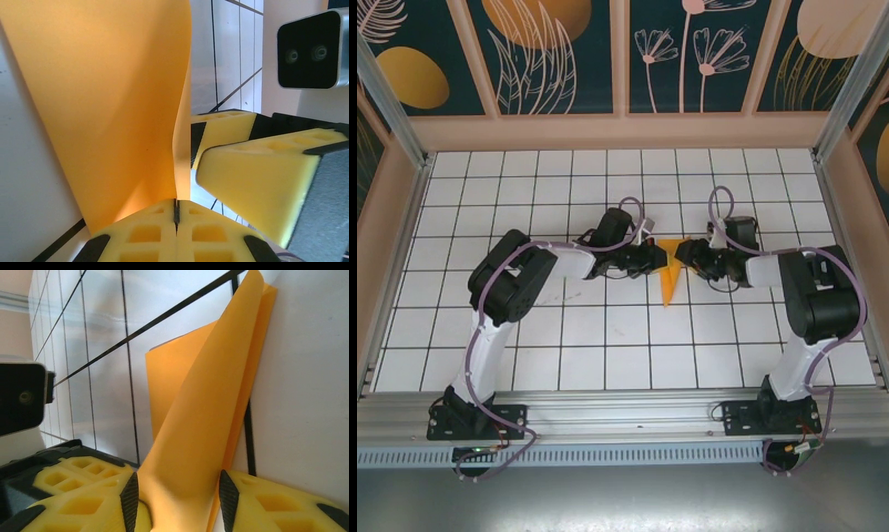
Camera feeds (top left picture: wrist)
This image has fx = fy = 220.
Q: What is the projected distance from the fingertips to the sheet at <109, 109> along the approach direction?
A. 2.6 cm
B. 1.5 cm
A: B
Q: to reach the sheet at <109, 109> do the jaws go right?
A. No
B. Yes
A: A
